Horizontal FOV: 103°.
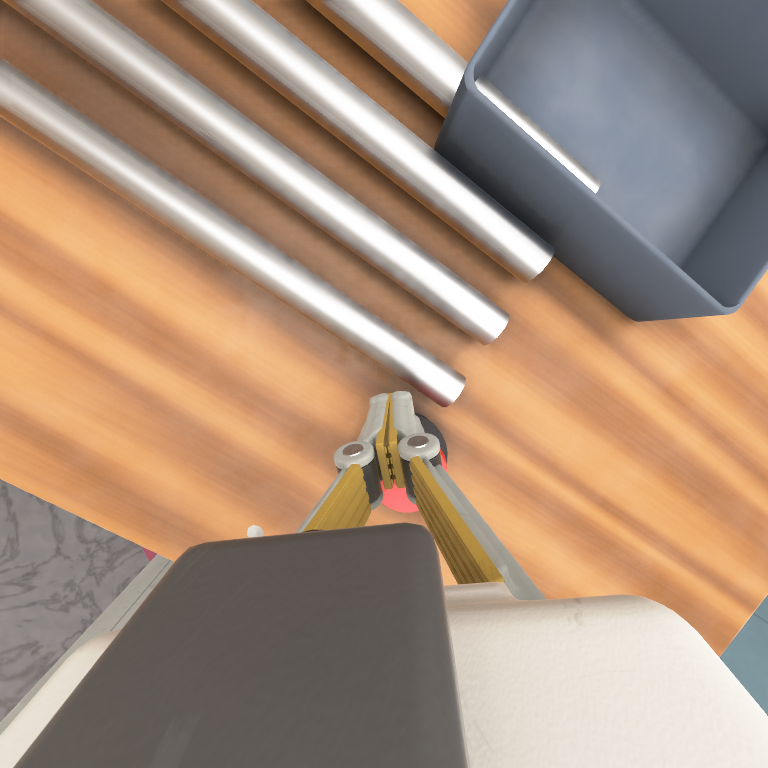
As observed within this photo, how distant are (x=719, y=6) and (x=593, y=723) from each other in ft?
1.139

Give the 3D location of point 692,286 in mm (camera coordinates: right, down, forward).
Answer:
(173, -55, 169)

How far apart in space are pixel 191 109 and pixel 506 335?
0.752 feet

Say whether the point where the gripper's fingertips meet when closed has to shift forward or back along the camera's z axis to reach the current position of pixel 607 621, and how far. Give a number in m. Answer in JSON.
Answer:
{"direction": "back", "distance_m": 0.132}

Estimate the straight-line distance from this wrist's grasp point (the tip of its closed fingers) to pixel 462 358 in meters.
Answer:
0.083

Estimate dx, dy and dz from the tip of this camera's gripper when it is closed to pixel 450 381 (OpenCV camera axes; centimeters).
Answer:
(3.7, -2.3, 2.0)

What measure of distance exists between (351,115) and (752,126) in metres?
0.287

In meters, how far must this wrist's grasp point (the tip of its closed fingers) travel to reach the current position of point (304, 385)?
0.076

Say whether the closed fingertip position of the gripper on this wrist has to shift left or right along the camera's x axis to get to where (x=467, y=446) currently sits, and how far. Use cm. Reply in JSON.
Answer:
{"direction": "right", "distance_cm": 5.9}

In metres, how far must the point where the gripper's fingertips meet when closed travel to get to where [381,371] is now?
0.055

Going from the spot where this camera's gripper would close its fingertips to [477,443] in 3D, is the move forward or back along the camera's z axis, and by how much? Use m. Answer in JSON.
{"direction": "forward", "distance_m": 0.060}

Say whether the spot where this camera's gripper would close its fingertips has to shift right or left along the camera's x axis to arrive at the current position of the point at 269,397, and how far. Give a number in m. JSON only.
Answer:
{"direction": "left", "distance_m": 0.085}

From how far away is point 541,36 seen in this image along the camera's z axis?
0.196 m

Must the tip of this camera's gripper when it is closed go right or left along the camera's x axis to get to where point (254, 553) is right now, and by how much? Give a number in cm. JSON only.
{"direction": "left", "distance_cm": 2.0}

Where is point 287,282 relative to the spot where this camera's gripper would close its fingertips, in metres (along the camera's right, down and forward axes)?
(-0.061, -0.080, 0.002)

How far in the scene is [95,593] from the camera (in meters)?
1.037

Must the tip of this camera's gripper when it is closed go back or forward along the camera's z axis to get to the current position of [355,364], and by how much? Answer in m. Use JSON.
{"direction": "forward", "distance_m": 0.043}

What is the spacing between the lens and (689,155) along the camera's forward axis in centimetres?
21.6

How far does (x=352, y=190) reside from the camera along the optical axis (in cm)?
19.9

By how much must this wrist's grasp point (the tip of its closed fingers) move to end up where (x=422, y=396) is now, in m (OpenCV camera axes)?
(0.023, -0.012, 0.051)
